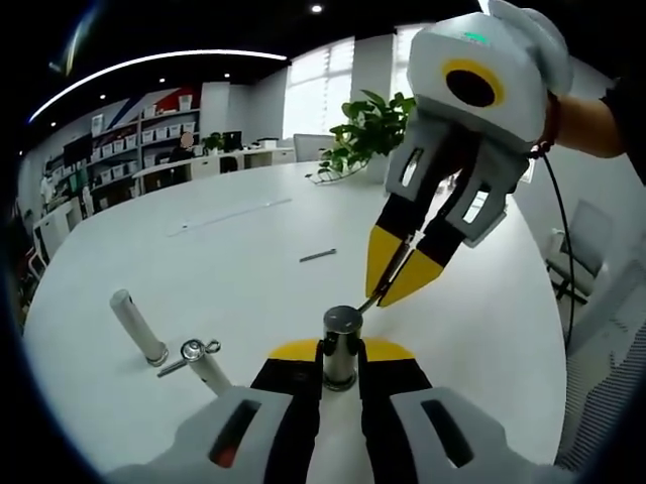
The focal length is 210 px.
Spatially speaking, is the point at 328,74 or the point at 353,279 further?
the point at 328,74

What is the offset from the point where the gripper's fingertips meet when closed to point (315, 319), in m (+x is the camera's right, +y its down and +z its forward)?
(-0.022, 0.007, 0.066)

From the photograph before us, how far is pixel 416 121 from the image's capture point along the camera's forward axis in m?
0.109

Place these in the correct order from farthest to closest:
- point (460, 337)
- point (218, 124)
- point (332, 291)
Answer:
point (218, 124), point (332, 291), point (460, 337)

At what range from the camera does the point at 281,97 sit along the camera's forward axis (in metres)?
3.820

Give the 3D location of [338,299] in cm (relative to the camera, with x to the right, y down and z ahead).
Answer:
(0.3, 5.3, 20.6)

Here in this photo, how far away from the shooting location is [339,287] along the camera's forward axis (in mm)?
223

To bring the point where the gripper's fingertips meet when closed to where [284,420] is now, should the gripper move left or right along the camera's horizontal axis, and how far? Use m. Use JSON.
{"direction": "left", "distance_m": 0.018}

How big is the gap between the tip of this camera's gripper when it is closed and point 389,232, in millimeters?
72

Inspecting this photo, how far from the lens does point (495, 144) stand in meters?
0.086

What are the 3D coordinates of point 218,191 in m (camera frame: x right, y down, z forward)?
(-0.365, -0.170, 0.578)

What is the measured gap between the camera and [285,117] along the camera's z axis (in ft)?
12.923

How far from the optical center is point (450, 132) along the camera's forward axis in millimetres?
100

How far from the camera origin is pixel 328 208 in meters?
0.450

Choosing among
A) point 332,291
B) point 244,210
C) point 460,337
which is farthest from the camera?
point 244,210

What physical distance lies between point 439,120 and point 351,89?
10.905 ft

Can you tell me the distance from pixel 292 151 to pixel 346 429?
11.741ft

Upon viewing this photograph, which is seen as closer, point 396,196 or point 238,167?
point 396,196

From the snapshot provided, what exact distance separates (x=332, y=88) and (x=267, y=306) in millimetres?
3815

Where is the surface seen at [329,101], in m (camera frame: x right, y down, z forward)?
(-0.110, -2.442, 3.023)

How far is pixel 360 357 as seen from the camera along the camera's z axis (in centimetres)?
9.2

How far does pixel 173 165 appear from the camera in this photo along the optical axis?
2.215 meters

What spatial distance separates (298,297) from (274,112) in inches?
205.19

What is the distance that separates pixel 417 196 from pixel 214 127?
227.76 inches

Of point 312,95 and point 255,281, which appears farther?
point 312,95

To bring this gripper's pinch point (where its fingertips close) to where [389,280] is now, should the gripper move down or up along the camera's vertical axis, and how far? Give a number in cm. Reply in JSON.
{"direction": "up", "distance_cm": 3.6}

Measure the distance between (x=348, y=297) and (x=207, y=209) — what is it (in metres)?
0.401
